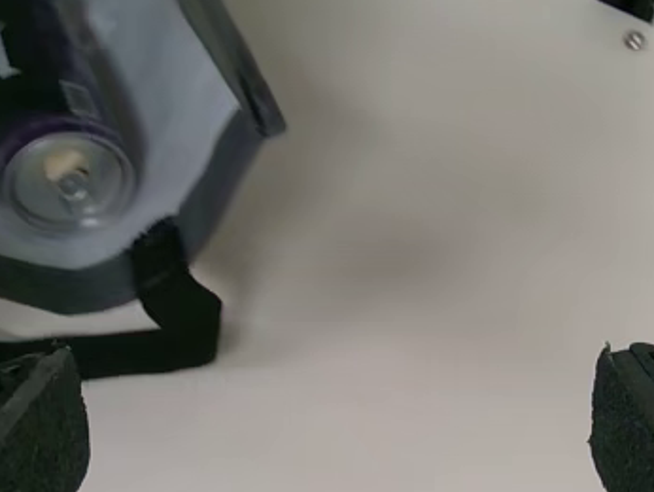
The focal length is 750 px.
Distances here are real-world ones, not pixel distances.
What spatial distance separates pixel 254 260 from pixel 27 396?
0.30 m

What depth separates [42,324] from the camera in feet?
1.29

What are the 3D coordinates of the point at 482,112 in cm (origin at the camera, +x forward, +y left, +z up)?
(44.1, -9.2, 7.8)

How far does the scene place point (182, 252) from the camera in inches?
12.81

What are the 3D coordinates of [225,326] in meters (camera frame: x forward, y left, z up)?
(0.390, 0.052, -0.042)

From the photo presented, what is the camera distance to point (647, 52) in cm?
45.6

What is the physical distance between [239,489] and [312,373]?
6.7cm

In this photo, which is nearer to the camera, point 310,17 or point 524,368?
point 524,368

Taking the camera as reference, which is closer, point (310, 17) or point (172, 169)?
point (172, 169)

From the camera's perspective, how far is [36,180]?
0.34 metres

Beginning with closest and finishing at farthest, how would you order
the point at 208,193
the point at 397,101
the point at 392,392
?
the point at 208,193, the point at 392,392, the point at 397,101

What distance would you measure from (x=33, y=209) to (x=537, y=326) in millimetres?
249

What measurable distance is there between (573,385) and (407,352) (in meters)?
0.09

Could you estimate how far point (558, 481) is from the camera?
1.122 feet

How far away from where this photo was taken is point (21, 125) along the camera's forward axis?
1.109 feet

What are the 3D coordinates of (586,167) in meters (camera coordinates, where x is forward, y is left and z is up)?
(0.420, -0.149, 0.045)

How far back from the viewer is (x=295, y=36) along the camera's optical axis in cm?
47.5

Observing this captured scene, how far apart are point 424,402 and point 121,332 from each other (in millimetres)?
158

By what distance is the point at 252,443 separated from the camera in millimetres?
361

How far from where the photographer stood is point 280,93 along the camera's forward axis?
1.496 ft

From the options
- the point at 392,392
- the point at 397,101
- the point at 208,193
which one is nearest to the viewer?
the point at 208,193

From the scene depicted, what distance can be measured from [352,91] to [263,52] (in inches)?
2.44

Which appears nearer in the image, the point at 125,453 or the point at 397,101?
the point at 125,453
